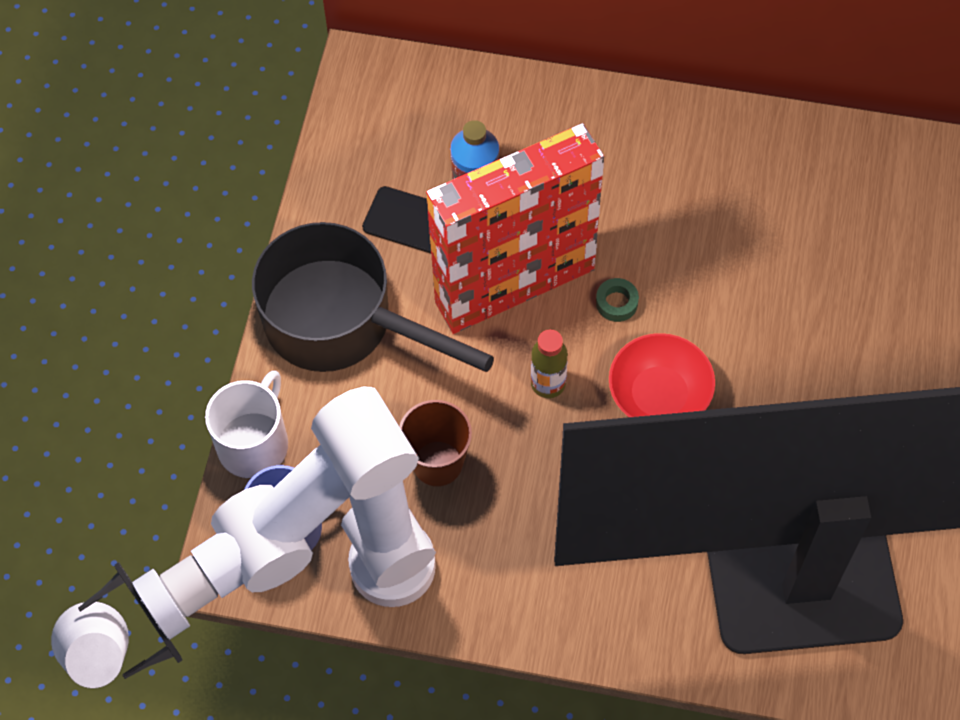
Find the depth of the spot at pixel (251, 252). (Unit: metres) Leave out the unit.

3.43

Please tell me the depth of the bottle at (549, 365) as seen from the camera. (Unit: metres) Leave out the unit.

2.23

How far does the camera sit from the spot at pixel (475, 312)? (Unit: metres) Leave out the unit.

2.33

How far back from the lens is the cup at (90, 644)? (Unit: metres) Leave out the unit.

1.87

